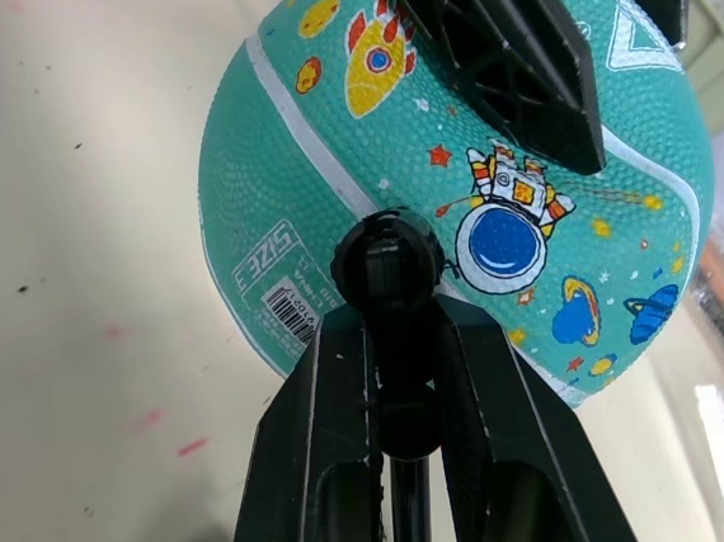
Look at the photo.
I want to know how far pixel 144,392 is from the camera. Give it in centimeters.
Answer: roughly 18.6cm
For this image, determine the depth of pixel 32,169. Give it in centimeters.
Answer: roughly 19.3cm
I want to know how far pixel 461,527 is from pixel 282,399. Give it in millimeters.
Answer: roughly 32mm
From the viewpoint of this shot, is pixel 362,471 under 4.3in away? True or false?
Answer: true
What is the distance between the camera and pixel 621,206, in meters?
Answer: roughly 0.103m
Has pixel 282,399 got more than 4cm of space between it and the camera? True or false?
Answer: true
